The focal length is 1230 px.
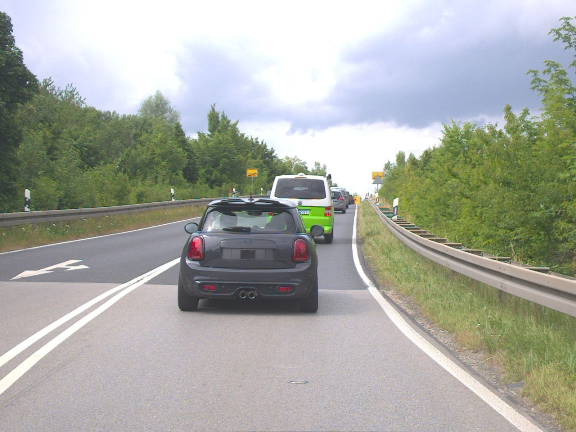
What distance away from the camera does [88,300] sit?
16399 mm

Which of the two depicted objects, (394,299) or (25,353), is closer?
(25,353)

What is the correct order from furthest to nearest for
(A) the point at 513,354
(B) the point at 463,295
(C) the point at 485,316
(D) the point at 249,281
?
1. (B) the point at 463,295
2. (D) the point at 249,281
3. (C) the point at 485,316
4. (A) the point at 513,354

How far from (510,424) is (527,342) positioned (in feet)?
9.35

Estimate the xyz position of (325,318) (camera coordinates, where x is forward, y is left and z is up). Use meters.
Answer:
(14.67, -0.44, -1.21)

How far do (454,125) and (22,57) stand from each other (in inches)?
773

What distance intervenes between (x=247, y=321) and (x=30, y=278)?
6727 mm

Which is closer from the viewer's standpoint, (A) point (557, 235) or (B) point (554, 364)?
(B) point (554, 364)

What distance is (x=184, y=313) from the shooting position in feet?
49.6

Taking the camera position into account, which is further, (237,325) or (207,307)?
(207,307)

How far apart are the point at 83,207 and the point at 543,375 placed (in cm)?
3440

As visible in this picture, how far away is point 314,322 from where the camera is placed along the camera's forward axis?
14.5 metres

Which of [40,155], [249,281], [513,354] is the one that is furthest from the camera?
[40,155]

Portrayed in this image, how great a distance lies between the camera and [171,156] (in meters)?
77.5

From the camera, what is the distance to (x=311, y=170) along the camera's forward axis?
114ft

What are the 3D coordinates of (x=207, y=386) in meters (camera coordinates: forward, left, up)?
(9.55, 0.62, -1.31)

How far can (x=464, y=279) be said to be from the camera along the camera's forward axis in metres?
18.8

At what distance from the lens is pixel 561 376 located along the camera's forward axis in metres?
9.28

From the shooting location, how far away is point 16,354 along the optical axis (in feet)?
37.3

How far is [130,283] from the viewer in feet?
62.3

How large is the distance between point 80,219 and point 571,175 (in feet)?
72.4

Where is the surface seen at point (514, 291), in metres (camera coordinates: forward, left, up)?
(13.00, -2.39, -0.79)

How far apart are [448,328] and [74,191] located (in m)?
28.9
